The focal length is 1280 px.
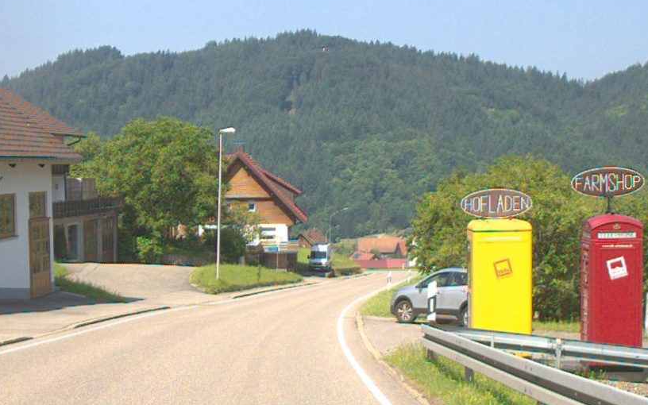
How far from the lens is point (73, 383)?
55.5 feet

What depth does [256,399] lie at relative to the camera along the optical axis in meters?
15.5

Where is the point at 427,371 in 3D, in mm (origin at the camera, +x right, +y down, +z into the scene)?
(1424, 2218, 17756)

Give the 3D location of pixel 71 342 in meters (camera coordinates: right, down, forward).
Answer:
(-5.23, 2.75, 26.16)

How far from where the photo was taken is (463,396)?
1368 cm

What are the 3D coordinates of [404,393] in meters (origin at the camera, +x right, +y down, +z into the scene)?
(1.05, 2.37, 16.73)

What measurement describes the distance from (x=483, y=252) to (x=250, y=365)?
4468 millimetres

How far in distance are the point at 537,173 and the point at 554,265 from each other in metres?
3.49

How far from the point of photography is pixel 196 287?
66408 millimetres

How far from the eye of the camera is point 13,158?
41470 mm

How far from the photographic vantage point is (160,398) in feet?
50.5

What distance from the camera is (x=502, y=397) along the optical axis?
43.2 ft

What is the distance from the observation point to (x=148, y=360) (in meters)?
21.6

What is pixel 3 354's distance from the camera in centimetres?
2204
